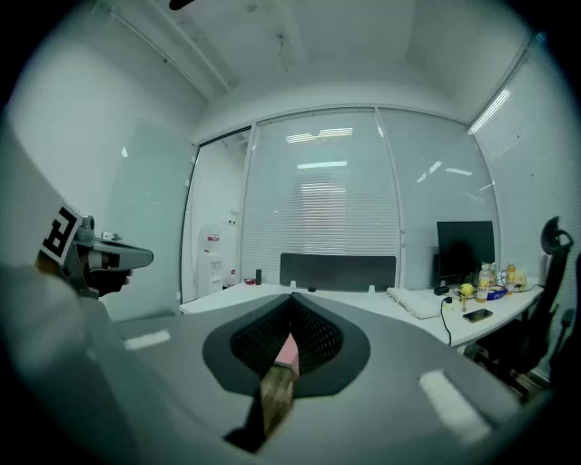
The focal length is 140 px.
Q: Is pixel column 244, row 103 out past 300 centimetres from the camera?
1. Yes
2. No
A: 2
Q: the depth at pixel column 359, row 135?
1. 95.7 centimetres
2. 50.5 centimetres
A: 1
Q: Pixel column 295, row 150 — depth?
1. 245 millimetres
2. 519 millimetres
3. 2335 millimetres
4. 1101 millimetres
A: 4
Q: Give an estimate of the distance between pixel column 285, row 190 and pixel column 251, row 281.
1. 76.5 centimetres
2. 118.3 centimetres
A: 1
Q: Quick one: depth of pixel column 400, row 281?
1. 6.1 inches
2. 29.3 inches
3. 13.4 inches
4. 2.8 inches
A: 2
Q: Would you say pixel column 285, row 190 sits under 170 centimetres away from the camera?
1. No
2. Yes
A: 2
